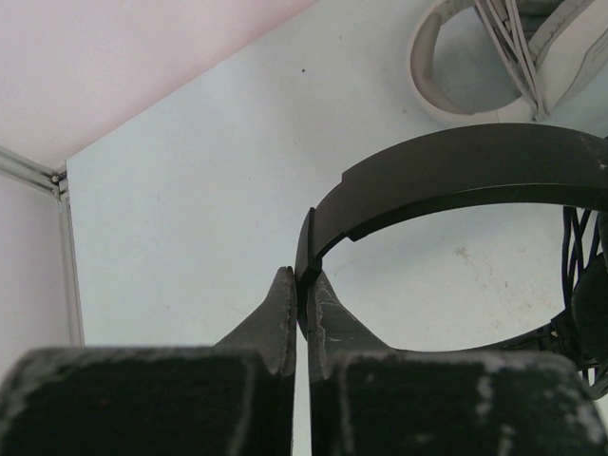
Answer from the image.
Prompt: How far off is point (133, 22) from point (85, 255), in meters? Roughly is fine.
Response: 0.34 m

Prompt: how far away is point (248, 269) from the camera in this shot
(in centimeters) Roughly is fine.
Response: 51 cm

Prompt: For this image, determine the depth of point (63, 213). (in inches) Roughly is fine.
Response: 28 in

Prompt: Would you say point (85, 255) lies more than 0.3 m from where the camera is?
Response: Yes

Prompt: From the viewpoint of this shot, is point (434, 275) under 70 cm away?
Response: Yes

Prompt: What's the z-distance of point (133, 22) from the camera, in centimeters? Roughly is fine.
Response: 55 cm

